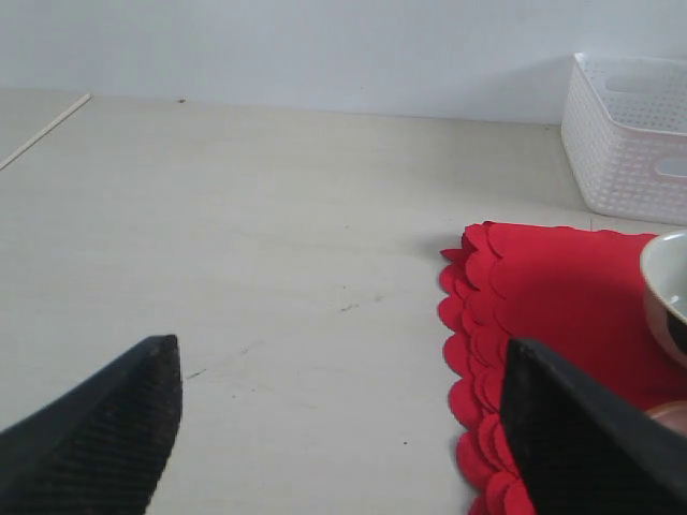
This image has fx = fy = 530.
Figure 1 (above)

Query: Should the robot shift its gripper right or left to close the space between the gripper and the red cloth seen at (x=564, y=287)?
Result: right
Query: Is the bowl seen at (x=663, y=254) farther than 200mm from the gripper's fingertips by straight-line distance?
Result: Yes.
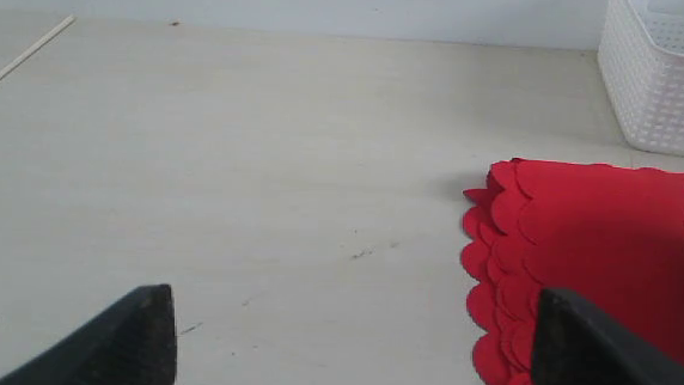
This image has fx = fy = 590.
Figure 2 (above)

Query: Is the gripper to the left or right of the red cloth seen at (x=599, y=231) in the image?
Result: left
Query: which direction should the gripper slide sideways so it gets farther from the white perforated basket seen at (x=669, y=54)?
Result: left
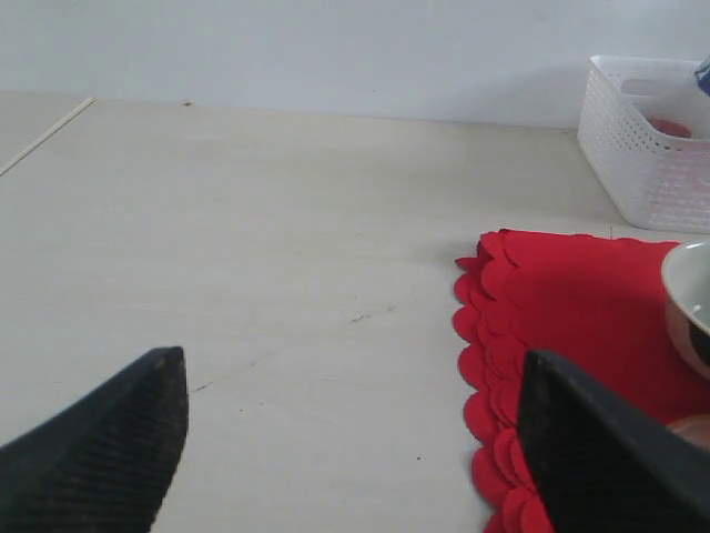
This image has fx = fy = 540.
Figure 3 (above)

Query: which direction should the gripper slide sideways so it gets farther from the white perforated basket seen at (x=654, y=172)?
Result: left
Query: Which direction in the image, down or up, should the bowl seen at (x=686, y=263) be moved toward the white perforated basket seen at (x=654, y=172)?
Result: up
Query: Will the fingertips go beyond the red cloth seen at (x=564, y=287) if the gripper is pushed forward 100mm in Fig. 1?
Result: No.
